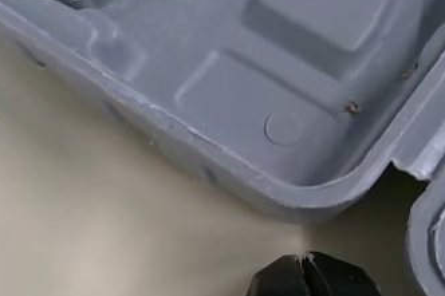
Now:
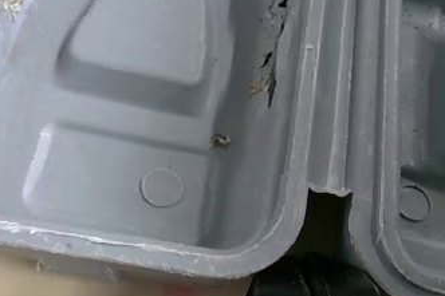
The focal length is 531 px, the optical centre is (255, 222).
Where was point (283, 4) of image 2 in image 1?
moved
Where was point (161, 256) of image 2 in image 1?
moved
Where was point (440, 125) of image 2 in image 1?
moved
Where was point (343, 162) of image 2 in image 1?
moved
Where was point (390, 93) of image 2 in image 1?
moved
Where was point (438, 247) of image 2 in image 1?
moved
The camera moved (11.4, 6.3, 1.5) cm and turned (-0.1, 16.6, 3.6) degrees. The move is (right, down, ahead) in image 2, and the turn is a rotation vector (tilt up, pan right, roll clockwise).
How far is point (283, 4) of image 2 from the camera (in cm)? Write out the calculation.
In image 1: it moved, so can't triangulate
Depth by eye ~ 10.7 cm
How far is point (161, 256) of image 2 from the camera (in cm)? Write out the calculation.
In image 1: it moved, so can't triangulate
Depth by eye ~ 7.6 cm
